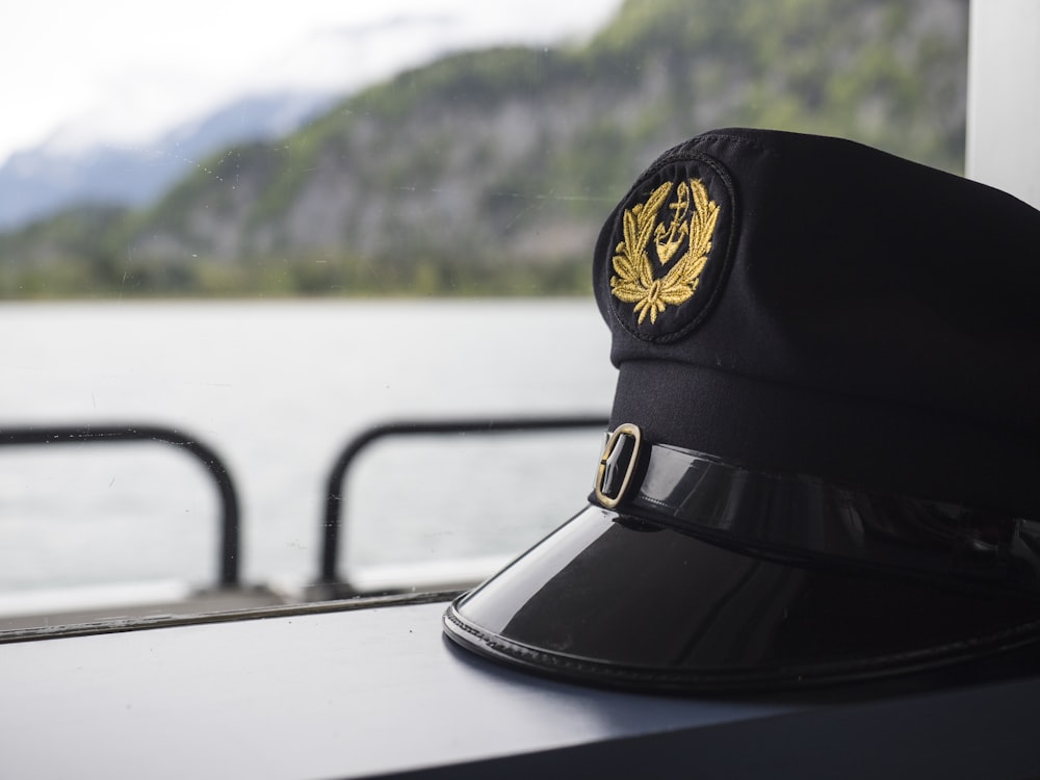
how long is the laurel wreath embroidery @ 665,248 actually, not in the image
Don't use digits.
five centimetres
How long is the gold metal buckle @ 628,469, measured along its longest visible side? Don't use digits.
three centimetres
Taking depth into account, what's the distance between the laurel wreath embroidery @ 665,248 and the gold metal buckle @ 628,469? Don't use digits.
seven centimetres
